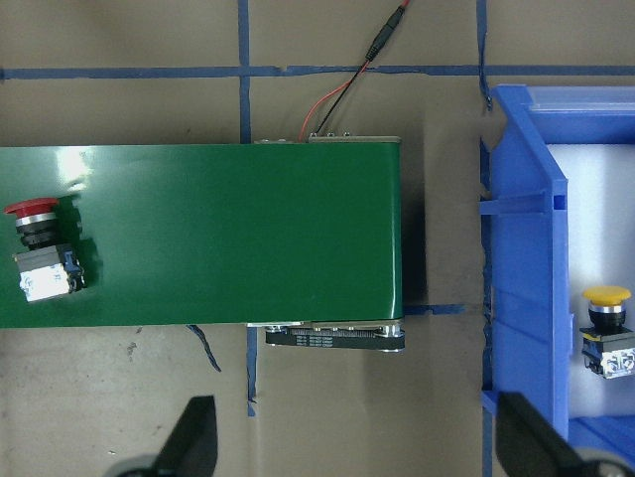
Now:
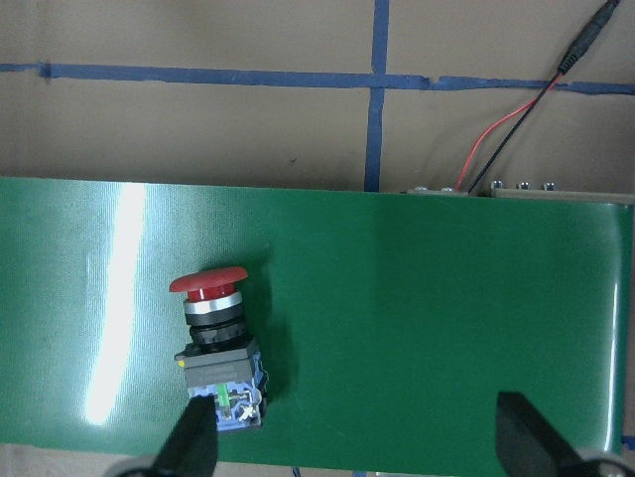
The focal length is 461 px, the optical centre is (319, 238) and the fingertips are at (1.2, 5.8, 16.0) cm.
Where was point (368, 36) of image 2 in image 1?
[235, 40]
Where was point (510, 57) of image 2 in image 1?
[334, 50]
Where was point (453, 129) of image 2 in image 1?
[299, 102]
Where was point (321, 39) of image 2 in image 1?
[202, 43]
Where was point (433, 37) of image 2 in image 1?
[280, 39]
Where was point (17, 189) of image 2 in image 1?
out of view
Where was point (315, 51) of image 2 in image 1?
[198, 52]
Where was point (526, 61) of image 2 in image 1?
[345, 53]
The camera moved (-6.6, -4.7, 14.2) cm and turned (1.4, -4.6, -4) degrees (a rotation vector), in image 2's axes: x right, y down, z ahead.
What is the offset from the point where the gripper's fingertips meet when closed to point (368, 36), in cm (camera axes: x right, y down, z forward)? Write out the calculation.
In image 1: (235, 40)
Lens distortion: small
With the camera's turn undone = (235, 40) rotated by (-1.4, 4.6, 4) degrees = (287, 51)
Shift in x = 287 − 368 = -81 px
Pixels from centre = 287 − 319 = -32 px
Depth = (focal length × move right − pixels from centre × move ahead) / shift = (461 × (-6.6) − (-32) × 14.2) / (-81) = (-3042.6 − (-454.4)) / (-81) = -2588.2 / (-81) = 32.0 cm
Right of the camera = (x − centre x) × depth / focal length = (368 − 319) × 32.0 / 461 = 3.4 cm
Down from the camera = (y − centre y) × depth / focal length = (36 − 238) × 32.0 / 461 = -14.0 cm
From the fingertips = (right, down, depth) − fingertips = (3.4, -14.0, 32.0) − (1.2, 5.8, 16.0) = (2.2, -19.8, 16.0) cm
If I closed now, would that point be between the fingertips? no
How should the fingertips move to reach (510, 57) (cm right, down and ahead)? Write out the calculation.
In image 1: (334, 50)
Lens distortion: small
With the camera's turn undone = (334, 50) rotated by (-1.4, 4.6, 4) degrees = (384, 65)
Shift in x = 384 − 510 = -126 px
Pixels from centre = 384 − 319 = 65 px
Depth = (focal length × move right − pixels from centre × move ahead) / shift = (461 × (-6.6) − 65 × 14.2) / (-126) = (-3042.6 − 923) / (-126) = -3965.6 / (-126) = 31.5 cm
Right of the camera = (x − centre x) × depth / focal length = (510 − 319) × 31.5 / 461 = 13.1 cm
Down from the camera = (y − centre y) × depth / focal length = (57 − 238) × 31.5 / 461 = -12.4 cm
From the fingertips = (right, down, depth) − fingertips = (13.1, -12.4, 31.5) − (1.2, 5.8, 16.0) = (11.9, -18.2, 15.5) cm
If I closed now, would that point be between the fingertips? no
